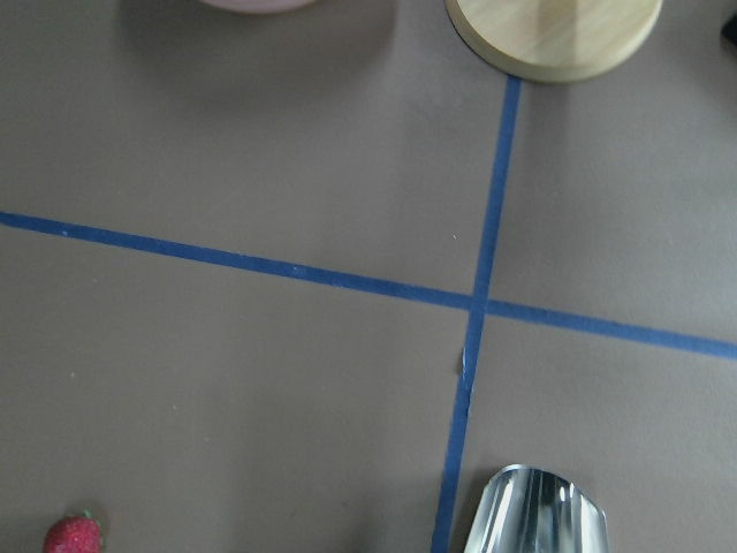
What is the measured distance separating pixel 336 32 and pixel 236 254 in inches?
6.76

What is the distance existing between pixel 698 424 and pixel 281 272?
28.1 centimetres

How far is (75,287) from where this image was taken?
1.193 ft

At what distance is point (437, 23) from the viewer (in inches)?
14.72

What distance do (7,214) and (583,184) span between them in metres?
0.397

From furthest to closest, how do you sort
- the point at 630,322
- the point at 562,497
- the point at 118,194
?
the point at 118,194
the point at 630,322
the point at 562,497

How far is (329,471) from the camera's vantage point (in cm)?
33.8

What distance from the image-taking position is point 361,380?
13.55 inches

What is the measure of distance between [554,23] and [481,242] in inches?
6.07

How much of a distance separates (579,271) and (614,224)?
0.039 metres

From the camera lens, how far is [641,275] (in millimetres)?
343

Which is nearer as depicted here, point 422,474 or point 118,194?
point 422,474

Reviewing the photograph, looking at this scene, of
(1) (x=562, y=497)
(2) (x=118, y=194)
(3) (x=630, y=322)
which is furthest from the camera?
(2) (x=118, y=194)

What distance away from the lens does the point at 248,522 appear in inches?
13.25

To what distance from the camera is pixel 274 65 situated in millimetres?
377

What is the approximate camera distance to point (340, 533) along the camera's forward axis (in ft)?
1.091

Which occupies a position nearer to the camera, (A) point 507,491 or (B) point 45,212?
(A) point 507,491

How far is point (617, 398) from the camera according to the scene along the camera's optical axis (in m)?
0.334

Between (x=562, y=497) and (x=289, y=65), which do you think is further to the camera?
(x=289, y=65)

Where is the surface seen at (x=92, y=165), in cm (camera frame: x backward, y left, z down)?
(-37.5, 19.5, -7.7)

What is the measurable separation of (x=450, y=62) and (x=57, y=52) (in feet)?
0.939

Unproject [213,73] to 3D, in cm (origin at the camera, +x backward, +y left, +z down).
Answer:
(-37.9, 11.1, -14.3)

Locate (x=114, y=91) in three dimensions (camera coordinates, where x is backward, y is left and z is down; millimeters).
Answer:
(-381, 183, -131)
